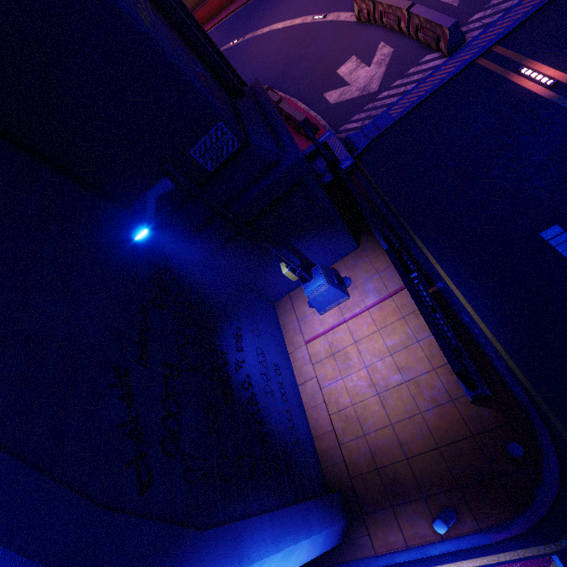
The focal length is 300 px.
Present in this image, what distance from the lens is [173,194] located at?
6.69 meters

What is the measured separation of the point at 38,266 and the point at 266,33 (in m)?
23.5

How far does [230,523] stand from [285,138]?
699cm

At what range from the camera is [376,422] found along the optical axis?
6.89 metres

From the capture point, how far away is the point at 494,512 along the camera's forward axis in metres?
5.22

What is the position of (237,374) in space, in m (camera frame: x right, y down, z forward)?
(-1.03, 2.02, 6.60)

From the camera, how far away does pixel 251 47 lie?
21.2m

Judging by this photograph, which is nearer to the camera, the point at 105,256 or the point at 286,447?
the point at 105,256

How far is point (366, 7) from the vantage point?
43.8 feet

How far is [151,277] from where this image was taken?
6.07 meters

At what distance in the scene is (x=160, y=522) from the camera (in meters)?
3.47

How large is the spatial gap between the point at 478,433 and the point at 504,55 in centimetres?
1057

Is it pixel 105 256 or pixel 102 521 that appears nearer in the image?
pixel 102 521

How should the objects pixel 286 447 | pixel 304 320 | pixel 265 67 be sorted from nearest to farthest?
pixel 286 447 → pixel 304 320 → pixel 265 67

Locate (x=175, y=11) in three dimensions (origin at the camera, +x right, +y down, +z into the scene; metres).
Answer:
(-2.28, -5.71, 6.32)

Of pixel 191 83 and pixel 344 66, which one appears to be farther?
pixel 344 66

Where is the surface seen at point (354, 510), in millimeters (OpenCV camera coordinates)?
(1556, 4983, 6455)

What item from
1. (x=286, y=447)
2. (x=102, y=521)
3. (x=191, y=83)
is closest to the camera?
(x=102, y=521)

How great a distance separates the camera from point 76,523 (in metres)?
2.88

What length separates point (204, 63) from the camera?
7.02 metres

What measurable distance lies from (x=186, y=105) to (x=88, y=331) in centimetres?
422

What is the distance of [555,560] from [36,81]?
11.2m

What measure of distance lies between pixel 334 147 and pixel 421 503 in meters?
10.9
